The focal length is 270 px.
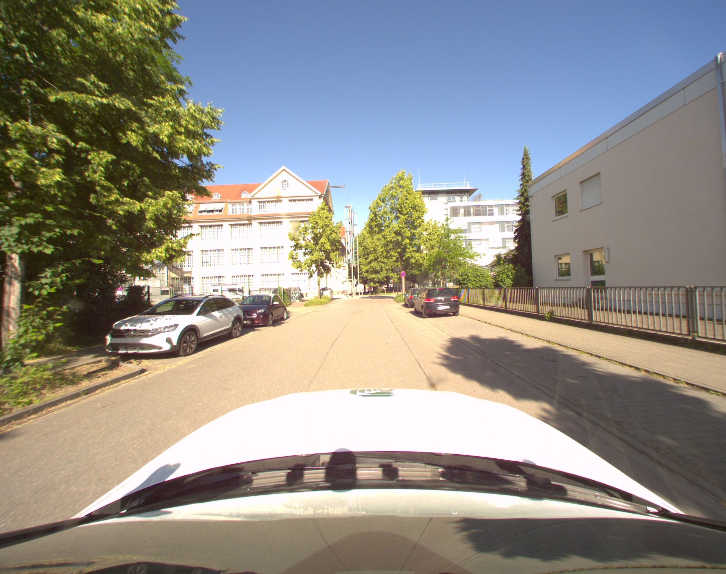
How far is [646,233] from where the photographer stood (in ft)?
36.6

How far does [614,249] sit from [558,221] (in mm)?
4265

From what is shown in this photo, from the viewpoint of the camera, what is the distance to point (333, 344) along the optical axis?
24.6 feet

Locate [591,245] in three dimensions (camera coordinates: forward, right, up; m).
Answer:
(13.90, 11.44, 2.01)

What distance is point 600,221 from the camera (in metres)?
13.3

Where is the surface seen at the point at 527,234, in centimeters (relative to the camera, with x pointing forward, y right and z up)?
(2193, 1286, 404)

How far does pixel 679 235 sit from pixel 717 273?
1782 millimetres

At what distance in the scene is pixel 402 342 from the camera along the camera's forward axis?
757 cm

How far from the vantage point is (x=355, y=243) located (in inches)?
2241

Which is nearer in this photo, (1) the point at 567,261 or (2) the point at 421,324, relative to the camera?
(2) the point at 421,324

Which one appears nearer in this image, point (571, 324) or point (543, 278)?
point (571, 324)

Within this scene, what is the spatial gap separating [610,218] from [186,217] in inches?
670

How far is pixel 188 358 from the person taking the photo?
22.2 feet

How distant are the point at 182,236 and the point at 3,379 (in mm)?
3609

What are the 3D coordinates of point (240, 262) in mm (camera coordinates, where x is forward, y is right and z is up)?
(53964, -25345, 4568)

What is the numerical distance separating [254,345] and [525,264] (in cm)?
2225

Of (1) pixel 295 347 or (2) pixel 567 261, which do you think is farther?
(2) pixel 567 261

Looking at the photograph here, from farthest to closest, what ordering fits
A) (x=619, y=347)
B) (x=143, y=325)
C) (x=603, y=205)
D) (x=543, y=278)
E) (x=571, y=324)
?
(x=543, y=278)
(x=603, y=205)
(x=571, y=324)
(x=143, y=325)
(x=619, y=347)

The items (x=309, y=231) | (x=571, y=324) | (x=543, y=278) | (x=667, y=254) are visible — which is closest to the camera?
(x=571, y=324)

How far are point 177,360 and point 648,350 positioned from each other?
10213 millimetres

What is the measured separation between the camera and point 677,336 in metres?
5.70

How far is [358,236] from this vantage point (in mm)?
56274

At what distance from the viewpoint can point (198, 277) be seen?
5292cm
